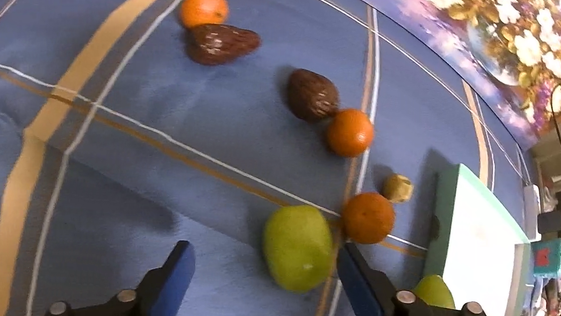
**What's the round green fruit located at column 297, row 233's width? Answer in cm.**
3.9 cm.

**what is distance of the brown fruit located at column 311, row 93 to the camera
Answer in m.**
0.166 m.

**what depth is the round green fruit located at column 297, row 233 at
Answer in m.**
0.130 m.

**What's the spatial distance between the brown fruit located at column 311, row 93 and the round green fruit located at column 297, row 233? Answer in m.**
0.095 m.

